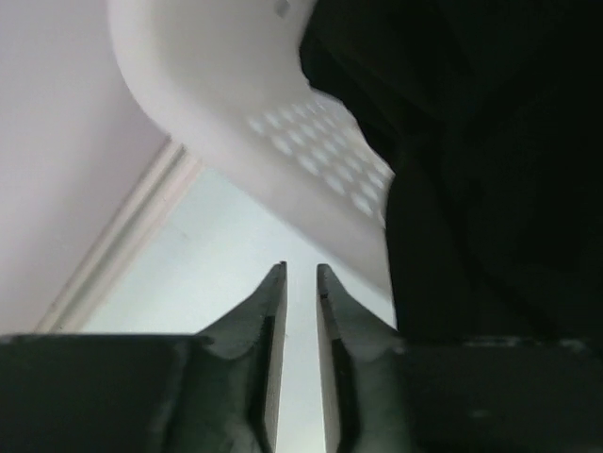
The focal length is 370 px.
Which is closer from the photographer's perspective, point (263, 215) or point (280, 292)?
point (280, 292)

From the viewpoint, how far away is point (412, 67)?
100mm

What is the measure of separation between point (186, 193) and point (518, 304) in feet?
0.63

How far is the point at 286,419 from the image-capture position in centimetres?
23.8

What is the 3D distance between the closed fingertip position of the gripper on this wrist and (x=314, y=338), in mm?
88

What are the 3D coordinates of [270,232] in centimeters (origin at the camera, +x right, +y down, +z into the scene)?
(-2.0, 0.2, 21.4)

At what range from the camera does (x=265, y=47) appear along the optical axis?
0.439ft

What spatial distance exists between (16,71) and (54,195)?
88mm

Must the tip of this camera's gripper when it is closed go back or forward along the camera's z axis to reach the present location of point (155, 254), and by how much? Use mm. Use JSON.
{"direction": "forward", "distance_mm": 85}

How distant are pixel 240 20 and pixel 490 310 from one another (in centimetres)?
11.9

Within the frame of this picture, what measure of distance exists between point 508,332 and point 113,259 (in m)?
0.29

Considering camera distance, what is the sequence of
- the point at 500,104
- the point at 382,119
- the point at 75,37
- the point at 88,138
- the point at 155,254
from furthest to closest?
the point at 155,254 → the point at 88,138 → the point at 75,37 → the point at 382,119 → the point at 500,104

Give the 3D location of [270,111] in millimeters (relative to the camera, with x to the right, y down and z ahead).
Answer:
(-11, -39, 122)

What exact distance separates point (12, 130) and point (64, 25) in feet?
0.16

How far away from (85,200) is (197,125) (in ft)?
0.56

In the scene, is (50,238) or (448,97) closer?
(448,97)

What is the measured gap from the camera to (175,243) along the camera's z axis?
230 mm

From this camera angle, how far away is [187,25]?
111 millimetres

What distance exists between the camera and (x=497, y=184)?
7.5cm

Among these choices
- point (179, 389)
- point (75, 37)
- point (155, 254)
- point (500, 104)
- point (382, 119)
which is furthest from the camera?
point (155, 254)

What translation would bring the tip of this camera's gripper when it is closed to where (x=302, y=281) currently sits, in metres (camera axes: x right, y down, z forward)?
(0.001, 0.013, 0.067)

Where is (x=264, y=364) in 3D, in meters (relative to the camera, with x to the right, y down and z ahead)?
(-0.007, 0.025, 0.067)

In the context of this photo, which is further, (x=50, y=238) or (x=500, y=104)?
(x=50, y=238)

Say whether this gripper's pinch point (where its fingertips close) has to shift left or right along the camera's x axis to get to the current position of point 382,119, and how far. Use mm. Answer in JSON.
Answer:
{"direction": "right", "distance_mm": 26}

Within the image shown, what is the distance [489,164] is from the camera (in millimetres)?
77

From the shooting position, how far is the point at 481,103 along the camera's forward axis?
76 mm

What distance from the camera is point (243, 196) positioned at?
21.4 centimetres
